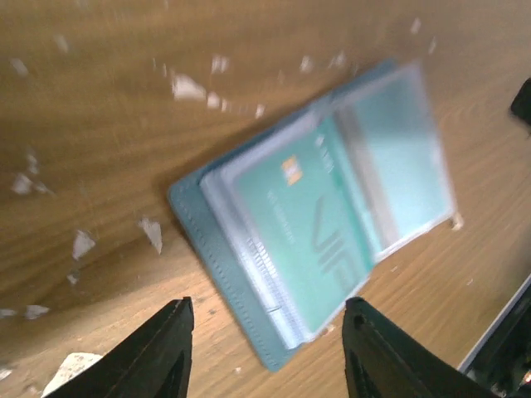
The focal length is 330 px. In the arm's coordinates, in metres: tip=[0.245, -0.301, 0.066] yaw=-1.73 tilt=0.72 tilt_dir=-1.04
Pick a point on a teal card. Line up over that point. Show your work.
Teal card: at (292, 192)
Spot straight below the gripper: (199, 283)
Offset right in the picture ≈ 0.038 m
Offset up in the picture ≈ 0.039 m
Picture right, in the arm's axes = (cos(yaw), sin(yaw)) = (cos(-1.73), sin(-1.73)) = (-0.159, -0.987)
Picture up, in the arm's axes = (-sin(yaw), cos(yaw)) = (0.987, -0.159)
Move = offset right × picture right + offset up × picture up = 0.038 × (-0.159, -0.987) + 0.039 × (0.987, -0.159) = (0.032, -0.044) m
New position = tip + move = (0.245, -0.301) + (0.032, -0.044) = (0.277, -0.345) m
Distance to move = √(0.032² + (-0.044)²) = 0.054 m
Lined up before moving (within 0.02 m)? 0.054 ≥ 0.02, so no
